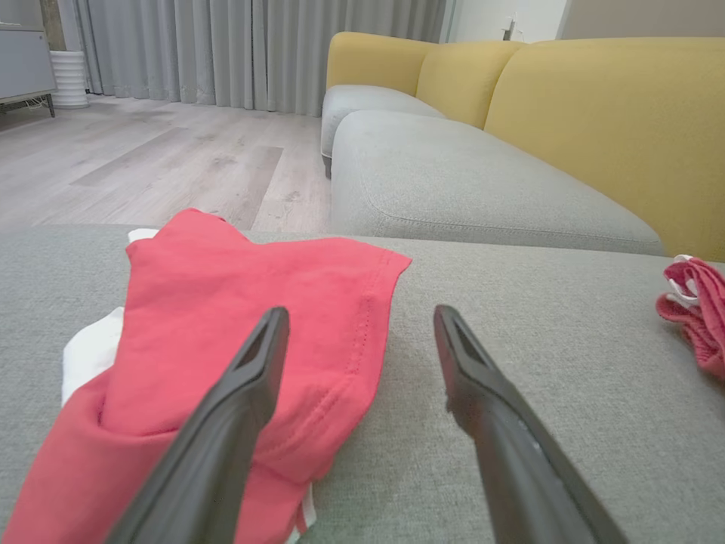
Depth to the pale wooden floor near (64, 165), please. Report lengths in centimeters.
153.3 cm
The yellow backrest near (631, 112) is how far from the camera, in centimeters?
80.4 cm
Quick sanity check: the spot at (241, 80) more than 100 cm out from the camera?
yes
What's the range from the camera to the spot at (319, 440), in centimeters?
13.1 cm
